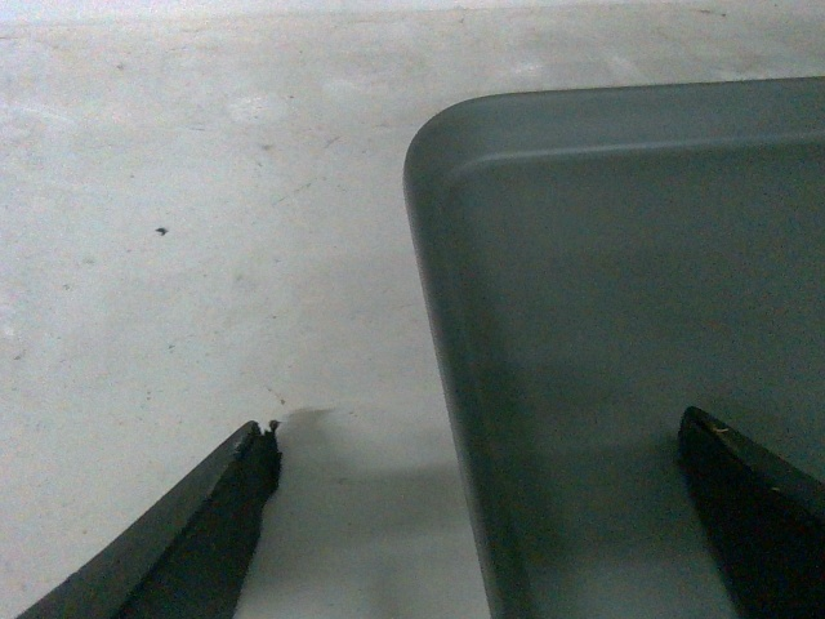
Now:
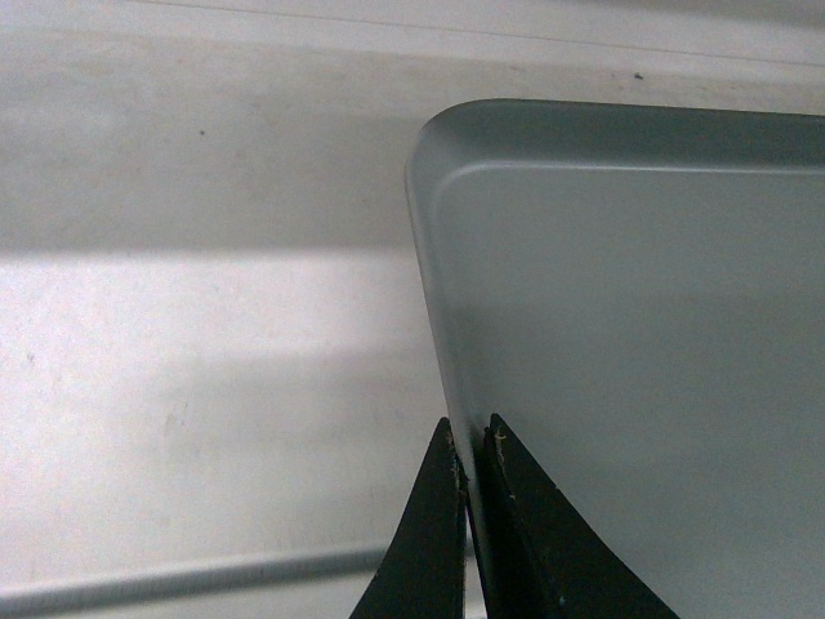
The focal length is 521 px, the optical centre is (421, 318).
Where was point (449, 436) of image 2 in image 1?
on the gripper
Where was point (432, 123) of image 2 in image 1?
moved
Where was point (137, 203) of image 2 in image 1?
[26, 504]
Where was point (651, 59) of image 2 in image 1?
out of view
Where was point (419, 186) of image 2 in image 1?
moved
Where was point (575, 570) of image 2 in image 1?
on the gripper
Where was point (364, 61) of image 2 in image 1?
[479, 37]
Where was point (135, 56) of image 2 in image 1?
[58, 76]
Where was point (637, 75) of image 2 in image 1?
out of view
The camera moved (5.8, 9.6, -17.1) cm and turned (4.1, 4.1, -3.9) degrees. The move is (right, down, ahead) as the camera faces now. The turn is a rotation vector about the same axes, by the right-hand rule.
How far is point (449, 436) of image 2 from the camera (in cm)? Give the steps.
In image 1: it moves with the camera, so can't triangulate
Depth by eye ≈ 8.7 cm
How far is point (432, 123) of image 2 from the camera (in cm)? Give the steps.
In image 1: it moved, so can't triangulate
Depth by eye ≈ 14.2 cm
